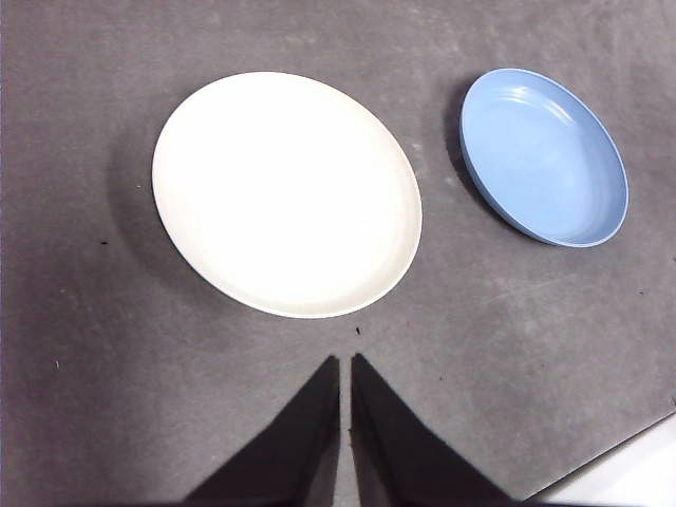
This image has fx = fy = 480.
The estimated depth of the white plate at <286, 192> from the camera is 37.1 centimeters.
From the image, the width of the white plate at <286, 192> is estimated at 20.2 centimeters.
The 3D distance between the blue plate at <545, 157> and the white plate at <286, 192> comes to 28.8 centimeters.
